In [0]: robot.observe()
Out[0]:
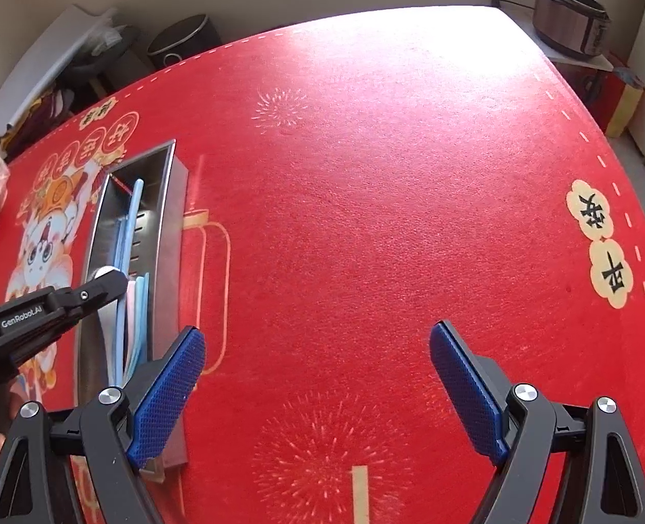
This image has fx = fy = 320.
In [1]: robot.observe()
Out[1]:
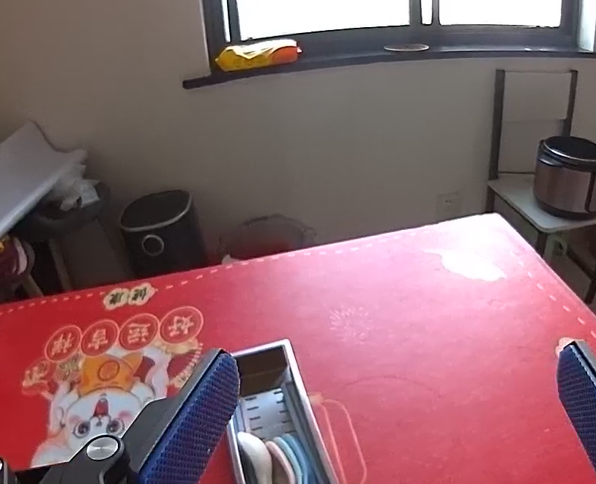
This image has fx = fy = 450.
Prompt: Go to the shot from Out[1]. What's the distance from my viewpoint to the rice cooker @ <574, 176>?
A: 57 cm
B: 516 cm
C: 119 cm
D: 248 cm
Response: C

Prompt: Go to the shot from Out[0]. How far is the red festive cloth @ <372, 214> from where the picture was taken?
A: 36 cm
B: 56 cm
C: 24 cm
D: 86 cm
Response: C

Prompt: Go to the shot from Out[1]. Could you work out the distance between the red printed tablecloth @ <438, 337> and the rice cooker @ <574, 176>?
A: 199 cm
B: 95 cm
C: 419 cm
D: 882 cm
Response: B

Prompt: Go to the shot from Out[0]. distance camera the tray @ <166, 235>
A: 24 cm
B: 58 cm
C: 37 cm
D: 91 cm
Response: A

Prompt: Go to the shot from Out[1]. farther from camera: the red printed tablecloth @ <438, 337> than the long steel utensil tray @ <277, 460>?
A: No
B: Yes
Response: B

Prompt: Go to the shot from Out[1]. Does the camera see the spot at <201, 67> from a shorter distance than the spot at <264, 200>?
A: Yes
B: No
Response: A

